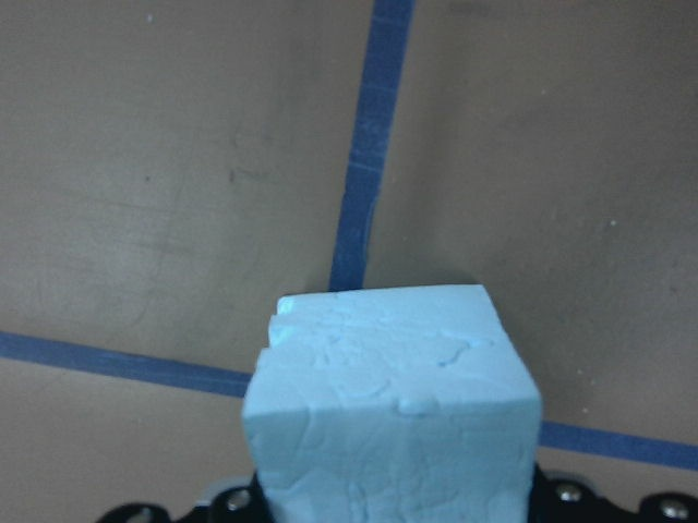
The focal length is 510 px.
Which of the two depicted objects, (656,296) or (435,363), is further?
(656,296)

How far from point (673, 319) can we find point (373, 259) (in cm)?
9.2

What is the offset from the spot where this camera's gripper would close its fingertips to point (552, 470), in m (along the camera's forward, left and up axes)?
(0.011, -0.056, -0.013)

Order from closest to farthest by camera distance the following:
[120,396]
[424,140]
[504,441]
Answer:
[504,441]
[424,140]
[120,396]

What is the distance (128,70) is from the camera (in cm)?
13.4

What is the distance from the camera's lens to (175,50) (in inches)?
5.20

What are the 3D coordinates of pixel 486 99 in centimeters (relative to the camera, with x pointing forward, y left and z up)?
(13.3, -3.5, 4.2)

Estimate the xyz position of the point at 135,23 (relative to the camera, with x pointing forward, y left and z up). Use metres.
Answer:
(0.130, 0.055, 0.061)

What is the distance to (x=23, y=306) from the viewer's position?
0.526 ft

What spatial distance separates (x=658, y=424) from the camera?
0.164m

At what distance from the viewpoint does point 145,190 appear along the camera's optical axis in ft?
0.477

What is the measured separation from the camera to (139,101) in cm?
13.7

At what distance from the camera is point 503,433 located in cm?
10.1

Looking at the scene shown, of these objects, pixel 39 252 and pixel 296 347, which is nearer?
pixel 296 347

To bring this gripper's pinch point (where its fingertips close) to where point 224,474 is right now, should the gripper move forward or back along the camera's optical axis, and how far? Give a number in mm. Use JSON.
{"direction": "forward", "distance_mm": 19}

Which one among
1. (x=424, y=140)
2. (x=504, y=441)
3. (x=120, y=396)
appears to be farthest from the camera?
(x=120, y=396)

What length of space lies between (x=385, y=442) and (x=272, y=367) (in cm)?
3.0

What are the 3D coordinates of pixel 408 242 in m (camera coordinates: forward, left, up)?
(0.147, -0.017, 0.006)

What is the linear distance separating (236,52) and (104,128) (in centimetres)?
4.3

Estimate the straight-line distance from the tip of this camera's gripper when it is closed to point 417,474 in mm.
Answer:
56

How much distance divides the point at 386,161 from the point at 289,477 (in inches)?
3.27

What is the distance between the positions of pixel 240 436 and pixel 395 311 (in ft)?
0.261

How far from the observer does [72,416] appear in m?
0.174

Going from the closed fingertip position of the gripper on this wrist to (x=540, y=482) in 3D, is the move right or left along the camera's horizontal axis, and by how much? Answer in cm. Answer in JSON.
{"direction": "right", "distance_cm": 3.0}

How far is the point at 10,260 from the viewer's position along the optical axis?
0.508 feet

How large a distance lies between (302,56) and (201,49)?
0.087 feet

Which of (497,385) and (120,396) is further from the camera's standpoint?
(120,396)
